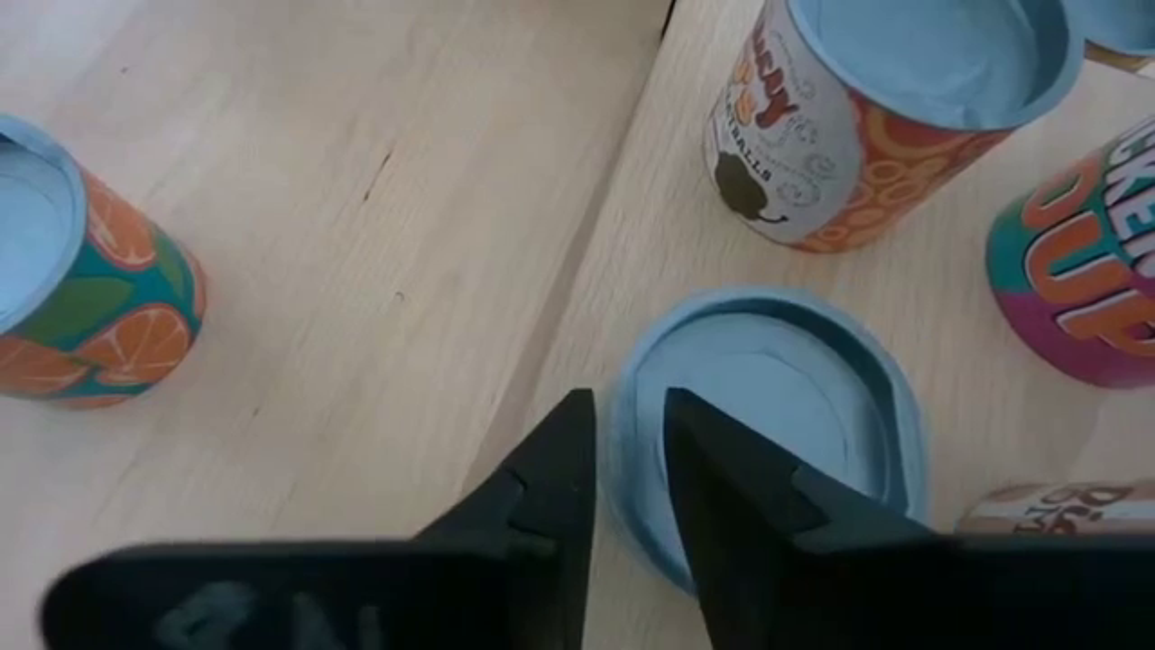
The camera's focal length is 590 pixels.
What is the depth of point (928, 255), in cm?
16.9
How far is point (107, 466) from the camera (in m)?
0.170
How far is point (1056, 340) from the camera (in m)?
0.152
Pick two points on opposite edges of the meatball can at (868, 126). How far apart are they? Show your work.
True span ≈ 7.1 cm
Edges: (710, 126), (1022, 126)
Span in the image = 1022 − 710 = 312 px
